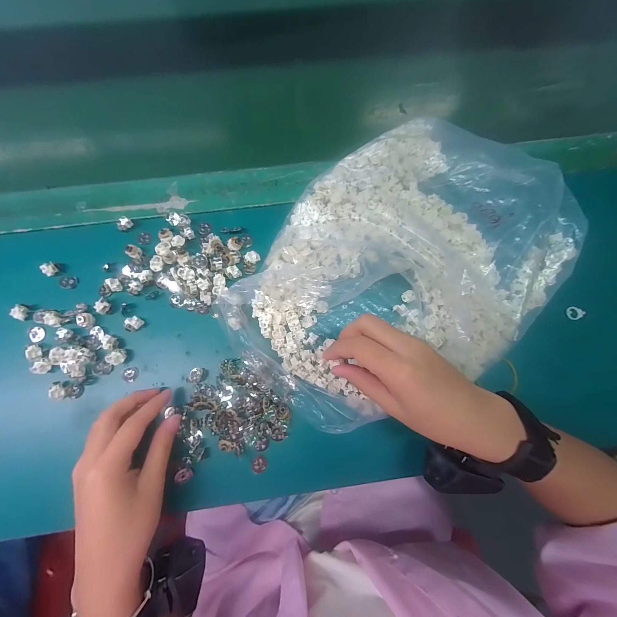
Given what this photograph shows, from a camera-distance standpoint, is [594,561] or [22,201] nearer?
[594,561]

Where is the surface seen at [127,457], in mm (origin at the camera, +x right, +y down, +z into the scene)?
(-143, 117, 224)

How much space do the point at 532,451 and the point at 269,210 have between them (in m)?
0.322

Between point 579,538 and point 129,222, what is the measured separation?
50.7 cm

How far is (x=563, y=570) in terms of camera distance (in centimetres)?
23.9

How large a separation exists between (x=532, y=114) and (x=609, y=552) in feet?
1.682

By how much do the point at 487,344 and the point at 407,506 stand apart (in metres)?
0.239

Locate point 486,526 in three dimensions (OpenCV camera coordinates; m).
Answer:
(0.288, 0.355, 0.484)

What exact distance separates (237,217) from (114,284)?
150 millimetres

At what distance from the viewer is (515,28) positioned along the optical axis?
408 mm

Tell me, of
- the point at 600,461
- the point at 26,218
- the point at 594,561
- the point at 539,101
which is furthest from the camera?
the point at 539,101

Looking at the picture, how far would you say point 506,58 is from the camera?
0.413 m

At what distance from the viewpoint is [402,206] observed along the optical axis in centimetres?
33.2

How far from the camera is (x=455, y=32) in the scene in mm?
427

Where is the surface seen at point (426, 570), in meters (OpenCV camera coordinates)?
(0.091, 0.205, 0.230)

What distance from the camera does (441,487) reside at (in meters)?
0.241

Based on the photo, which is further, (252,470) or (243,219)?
(243,219)

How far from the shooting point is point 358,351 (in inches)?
8.72

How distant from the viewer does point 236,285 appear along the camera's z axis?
1.005 feet

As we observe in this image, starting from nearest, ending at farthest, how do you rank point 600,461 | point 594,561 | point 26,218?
point 594,561 < point 600,461 < point 26,218

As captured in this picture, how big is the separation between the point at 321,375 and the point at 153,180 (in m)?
0.297

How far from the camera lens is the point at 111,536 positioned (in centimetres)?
20.4
